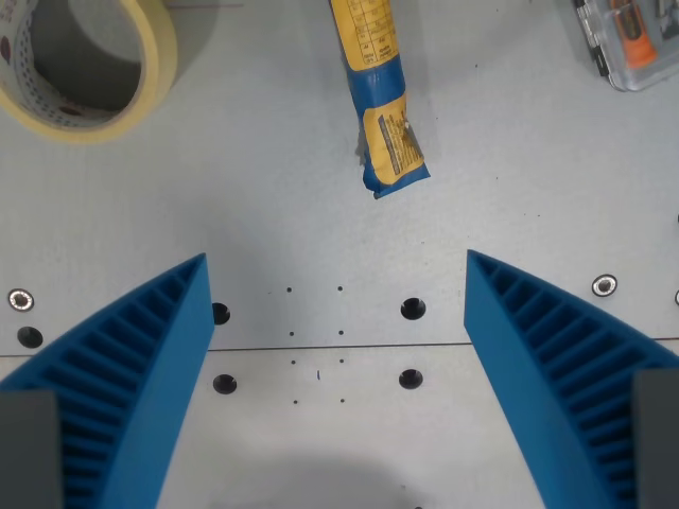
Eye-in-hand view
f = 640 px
(1) Is pixel x=40, y=183 further back in the scene than pixel x=212, y=451?
Solution: no
(2) The table @ x=264, y=212 or pixel x=9, y=57, which one's closer?
Solution: pixel x=9, y=57
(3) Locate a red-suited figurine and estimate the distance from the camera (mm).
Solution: not found
(4) Estimate how far pixel x=604, y=75 lies from pixel x=9, y=286 in the physical scene. Give it in mm.
Solution: 412
(5) Do you have the blue bag in sight?
Solution: yes
